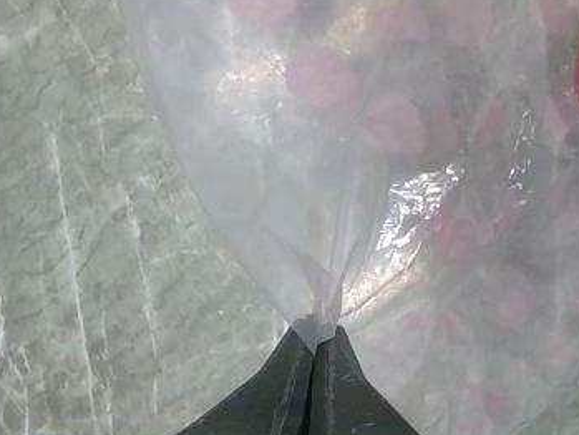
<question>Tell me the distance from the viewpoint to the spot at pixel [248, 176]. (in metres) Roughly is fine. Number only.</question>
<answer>0.30</answer>
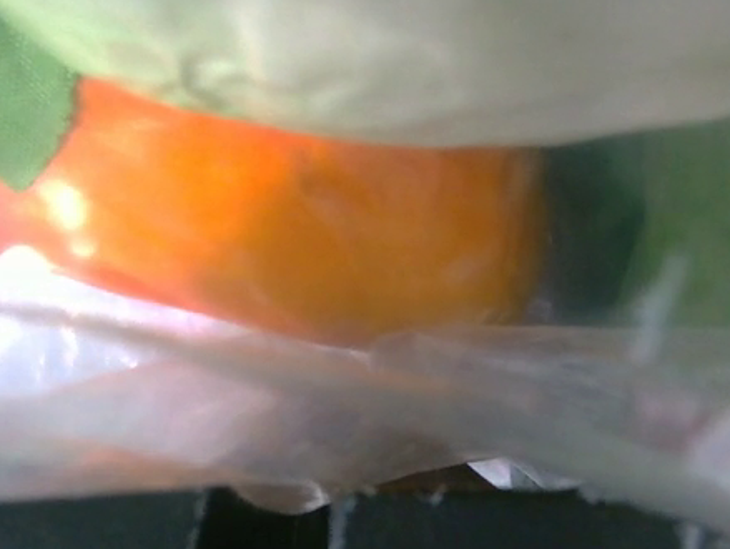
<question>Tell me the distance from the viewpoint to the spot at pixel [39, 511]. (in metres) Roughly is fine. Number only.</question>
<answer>0.03</answer>
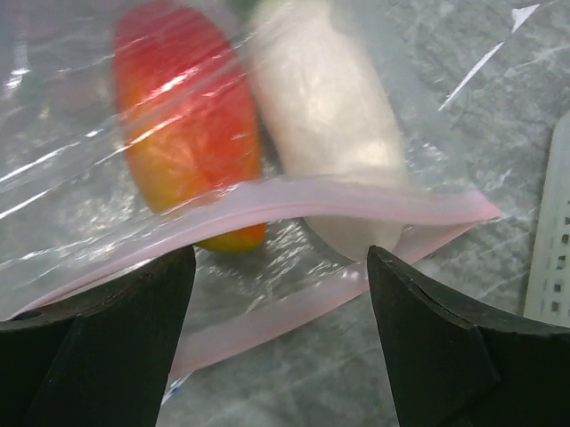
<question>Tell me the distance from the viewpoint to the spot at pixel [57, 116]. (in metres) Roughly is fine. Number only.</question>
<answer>0.17</answer>
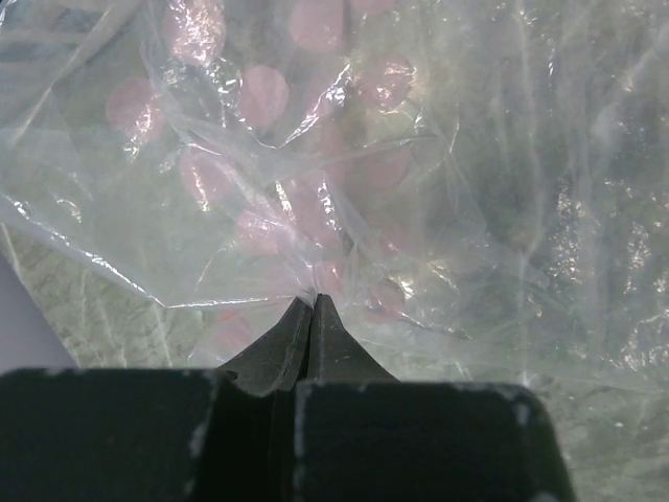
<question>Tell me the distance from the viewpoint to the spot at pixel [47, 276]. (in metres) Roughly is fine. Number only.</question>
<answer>0.31</answer>
